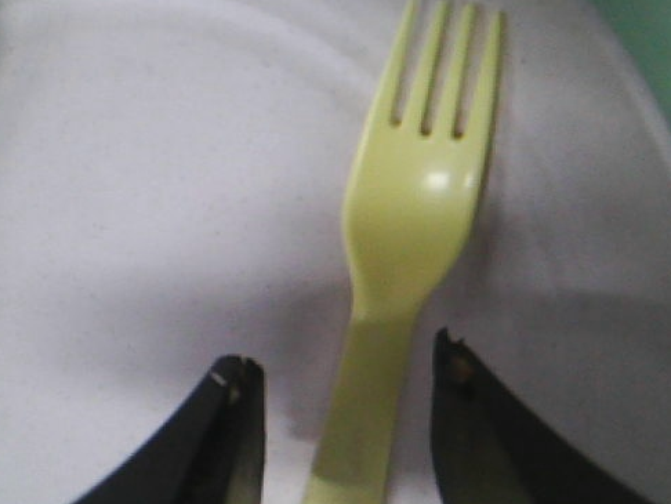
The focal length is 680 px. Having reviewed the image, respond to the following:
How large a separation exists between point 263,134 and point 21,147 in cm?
5.3

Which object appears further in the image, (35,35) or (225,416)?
(35,35)

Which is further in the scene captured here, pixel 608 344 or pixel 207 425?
pixel 608 344

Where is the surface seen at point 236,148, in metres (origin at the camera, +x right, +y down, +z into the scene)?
(-0.021, -0.022, 0.141)

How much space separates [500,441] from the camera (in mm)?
84

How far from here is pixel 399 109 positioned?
0.13 metres

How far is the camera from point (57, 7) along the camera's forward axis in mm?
140

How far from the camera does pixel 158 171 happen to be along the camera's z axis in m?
0.14

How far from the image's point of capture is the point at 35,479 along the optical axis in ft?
0.51

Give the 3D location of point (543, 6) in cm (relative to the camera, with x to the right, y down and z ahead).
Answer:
(3.8, -4.5, 12.3)

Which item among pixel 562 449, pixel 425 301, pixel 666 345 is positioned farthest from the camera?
pixel 425 301

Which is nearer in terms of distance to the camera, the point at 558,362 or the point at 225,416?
the point at 225,416

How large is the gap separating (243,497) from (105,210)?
7.3 centimetres

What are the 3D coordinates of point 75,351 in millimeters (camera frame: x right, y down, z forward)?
(-57, 22, 151)

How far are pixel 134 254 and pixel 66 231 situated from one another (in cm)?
1.6

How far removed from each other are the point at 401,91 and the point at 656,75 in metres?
0.05

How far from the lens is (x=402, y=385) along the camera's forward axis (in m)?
0.14

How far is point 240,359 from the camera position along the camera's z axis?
0.11m

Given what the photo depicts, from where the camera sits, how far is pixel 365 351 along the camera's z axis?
0.449 ft

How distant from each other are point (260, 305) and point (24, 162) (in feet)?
0.20

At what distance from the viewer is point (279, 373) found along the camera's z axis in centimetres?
14.8

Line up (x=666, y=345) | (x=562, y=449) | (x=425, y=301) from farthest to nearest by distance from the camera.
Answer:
(x=425, y=301) > (x=666, y=345) > (x=562, y=449)

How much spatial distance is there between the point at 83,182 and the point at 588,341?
0.355ft
